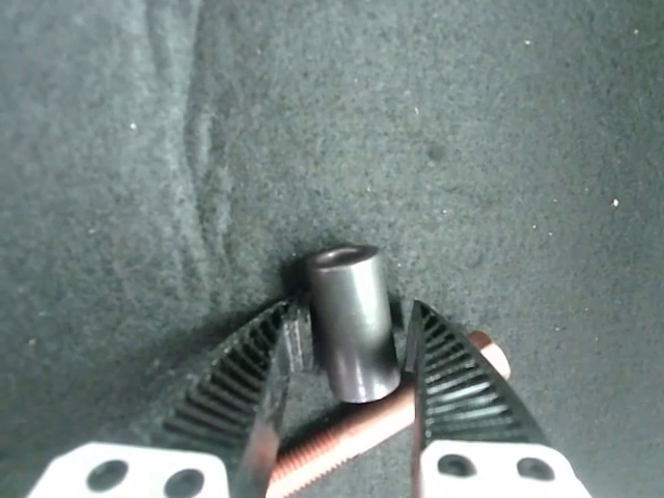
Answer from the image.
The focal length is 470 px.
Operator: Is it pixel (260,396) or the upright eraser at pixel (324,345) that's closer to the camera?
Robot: I don't see any upright eraser in this image.
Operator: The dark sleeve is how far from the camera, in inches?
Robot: 4.7 in
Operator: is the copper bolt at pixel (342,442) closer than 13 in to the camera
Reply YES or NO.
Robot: YES
